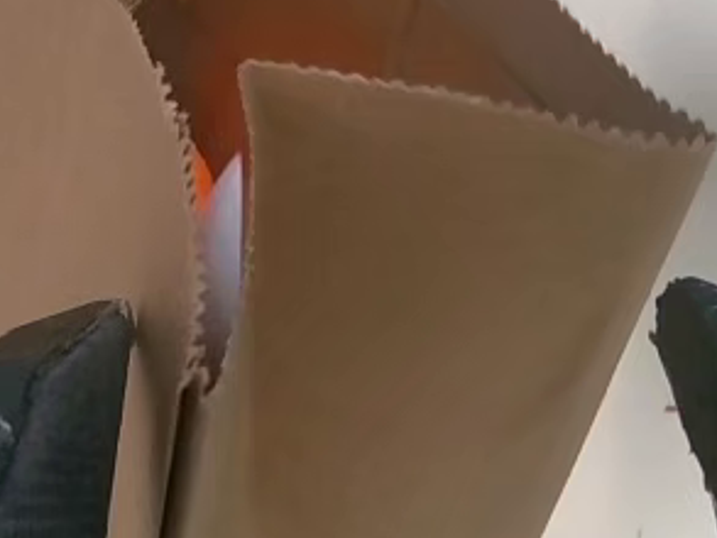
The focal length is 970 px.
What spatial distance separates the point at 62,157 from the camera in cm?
12.0

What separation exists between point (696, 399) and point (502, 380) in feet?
0.085

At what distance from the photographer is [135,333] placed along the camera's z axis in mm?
105

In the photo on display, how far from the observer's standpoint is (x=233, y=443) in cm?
10.4

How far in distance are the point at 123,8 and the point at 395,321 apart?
0.045 metres

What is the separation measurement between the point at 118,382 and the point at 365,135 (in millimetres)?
34

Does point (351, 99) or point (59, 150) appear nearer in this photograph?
point (351, 99)

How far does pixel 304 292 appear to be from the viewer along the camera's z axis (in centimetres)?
10.0

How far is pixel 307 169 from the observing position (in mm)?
95

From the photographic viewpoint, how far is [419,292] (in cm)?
10.5

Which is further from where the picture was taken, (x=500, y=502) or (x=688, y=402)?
(x=500, y=502)

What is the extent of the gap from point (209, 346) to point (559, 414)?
4.9 cm

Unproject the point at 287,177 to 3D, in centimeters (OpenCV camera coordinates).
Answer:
(-0.7, -0.9, 9.4)

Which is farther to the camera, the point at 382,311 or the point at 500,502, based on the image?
the point at 500,502

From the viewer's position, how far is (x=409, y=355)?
0.110 m

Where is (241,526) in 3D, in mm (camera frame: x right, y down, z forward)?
(-14, 30, 112)

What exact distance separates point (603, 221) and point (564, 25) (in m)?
0.039

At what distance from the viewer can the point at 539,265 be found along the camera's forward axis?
107 mm

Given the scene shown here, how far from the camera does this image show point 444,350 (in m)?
0.112

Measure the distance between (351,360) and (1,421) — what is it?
45mm

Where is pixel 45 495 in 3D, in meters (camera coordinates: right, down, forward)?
(-0.023, 0.017, 0.071)
